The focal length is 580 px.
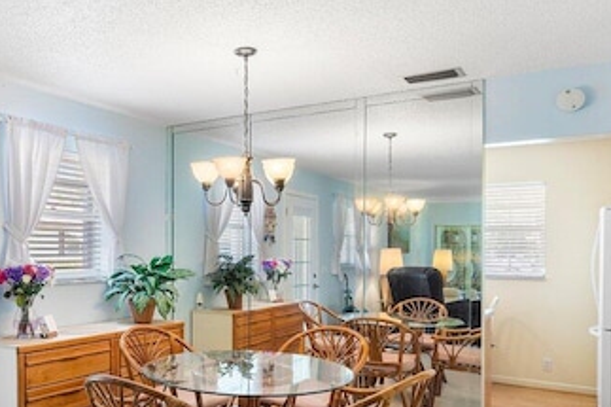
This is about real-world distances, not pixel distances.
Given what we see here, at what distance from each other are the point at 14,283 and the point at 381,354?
2577 millimetres

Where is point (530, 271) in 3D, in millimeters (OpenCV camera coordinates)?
(2159, 689, 6136)

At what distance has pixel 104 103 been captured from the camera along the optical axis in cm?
441

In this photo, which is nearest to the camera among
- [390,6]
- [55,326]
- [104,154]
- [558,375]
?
[390,6]

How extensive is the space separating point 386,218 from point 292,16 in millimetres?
1946

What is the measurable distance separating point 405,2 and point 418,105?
154 cm

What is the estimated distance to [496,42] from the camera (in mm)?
3492

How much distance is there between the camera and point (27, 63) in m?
3.42

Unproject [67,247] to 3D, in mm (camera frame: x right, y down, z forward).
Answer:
(-1819, 331, 4165)

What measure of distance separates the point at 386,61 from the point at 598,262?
320 centimetres

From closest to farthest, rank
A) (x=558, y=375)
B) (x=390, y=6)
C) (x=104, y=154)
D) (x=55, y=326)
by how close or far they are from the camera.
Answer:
(x=390, y=6) → (x=55, y=326) → (x=104, y=154) → (x=558, y=375)

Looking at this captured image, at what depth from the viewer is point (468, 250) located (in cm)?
416

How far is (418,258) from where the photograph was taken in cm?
432

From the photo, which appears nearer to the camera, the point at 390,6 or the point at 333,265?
the point at 390,6

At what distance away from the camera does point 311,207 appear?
191 inches

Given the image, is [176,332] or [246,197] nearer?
[246,197]

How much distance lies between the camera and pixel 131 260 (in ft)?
15.3

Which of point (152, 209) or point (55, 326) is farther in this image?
point (152, 209)

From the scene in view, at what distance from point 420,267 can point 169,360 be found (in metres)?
1.98

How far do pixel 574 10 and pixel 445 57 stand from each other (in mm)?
760

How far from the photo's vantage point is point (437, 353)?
4.13 metres

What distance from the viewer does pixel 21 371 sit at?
3.17 metres

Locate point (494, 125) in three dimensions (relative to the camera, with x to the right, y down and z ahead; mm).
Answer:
(1220, -505, 4161)
